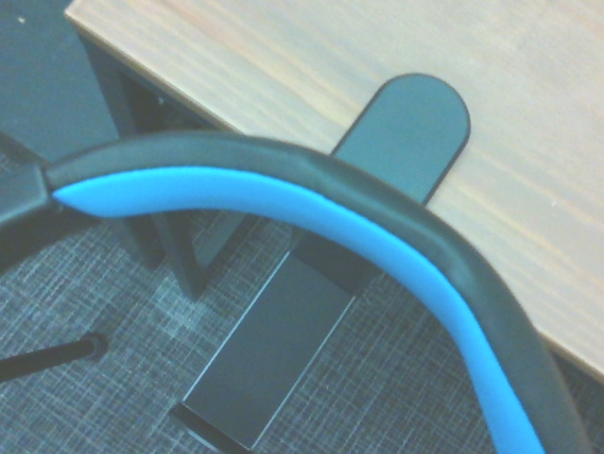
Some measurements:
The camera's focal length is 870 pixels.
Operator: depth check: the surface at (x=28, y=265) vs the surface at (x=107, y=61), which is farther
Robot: Measured from the camera, the farther of the surface at (x=28, y=265) and the surface at (x=107, y=61) is the surface at (x=28, y=265).
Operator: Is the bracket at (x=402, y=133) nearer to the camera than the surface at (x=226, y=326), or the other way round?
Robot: Between the surface at (x=226, y=326) and the bracket at (x=402, y=133), the one more in the foreground is the bracket at (x=402, y=133).
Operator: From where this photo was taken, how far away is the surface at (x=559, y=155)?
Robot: The range from the camera to the surface at (x=559, y=155) is 13.0 inches.
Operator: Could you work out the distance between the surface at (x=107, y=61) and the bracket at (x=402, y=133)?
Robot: The real-world distance between the surface at (x=107, y=61) and the bracket at (x=402, y=133) is approximately 5.1 inches.
